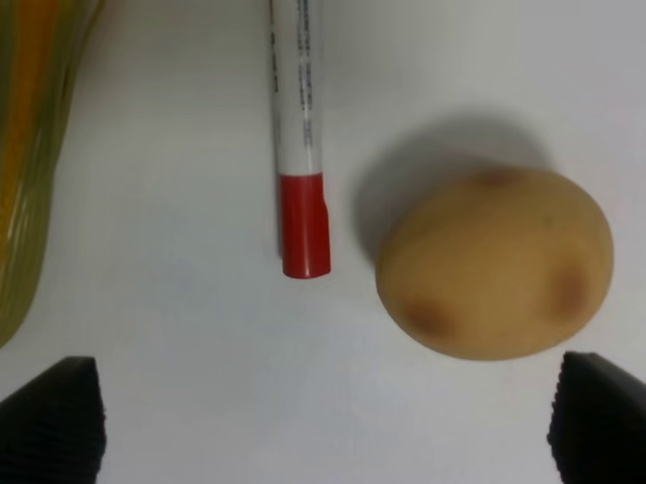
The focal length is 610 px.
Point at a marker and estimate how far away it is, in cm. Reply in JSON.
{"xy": [295, 24], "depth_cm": 19.9}
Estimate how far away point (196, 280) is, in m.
0.23
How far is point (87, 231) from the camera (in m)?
0.22
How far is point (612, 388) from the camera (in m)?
0.10
